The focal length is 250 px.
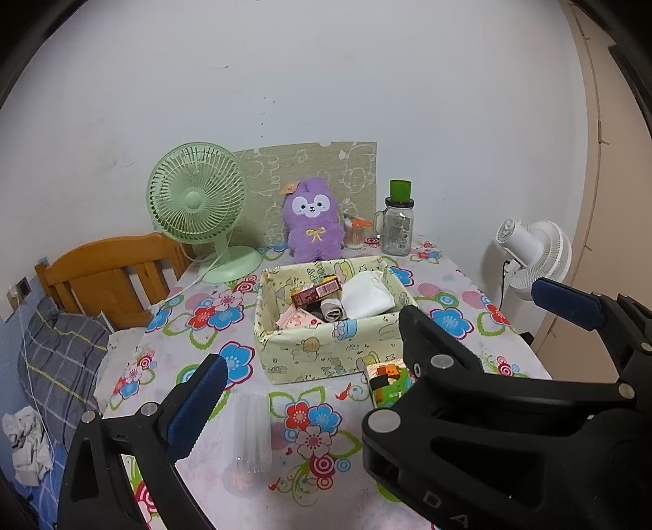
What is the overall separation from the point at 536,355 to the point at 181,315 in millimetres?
1695

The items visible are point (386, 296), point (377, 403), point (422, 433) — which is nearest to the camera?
point (422, 433)

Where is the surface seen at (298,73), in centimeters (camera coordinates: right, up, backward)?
(-7.8, 54.2, -47.2)

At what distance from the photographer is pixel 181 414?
0.068 metres

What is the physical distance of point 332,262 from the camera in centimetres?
40.2

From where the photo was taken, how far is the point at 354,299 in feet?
1.192

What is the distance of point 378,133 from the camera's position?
0.583m

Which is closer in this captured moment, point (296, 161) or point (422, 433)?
point (422, 433)

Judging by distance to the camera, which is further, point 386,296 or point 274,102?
point 274,102

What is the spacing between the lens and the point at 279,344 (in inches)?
10.57

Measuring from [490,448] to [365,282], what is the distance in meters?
0.339

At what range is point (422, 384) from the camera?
0.209 ft

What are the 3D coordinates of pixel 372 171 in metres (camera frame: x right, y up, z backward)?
(0.122, 0.315, -0.641)

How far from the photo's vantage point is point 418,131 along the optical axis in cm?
58.3

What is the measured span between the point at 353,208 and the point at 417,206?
0.668 feet

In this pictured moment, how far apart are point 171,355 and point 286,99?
0.639 m

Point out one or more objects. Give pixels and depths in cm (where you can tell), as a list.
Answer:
- small tissue pack (385, 383): 28.4 cm
- purple plush toy (314, 224): 58.1 cm
- pale yellow fabric storage box (326, 351): 28.6 cm
- clear plastic sleeve (253, 432)

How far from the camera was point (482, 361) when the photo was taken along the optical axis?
0.321 meters
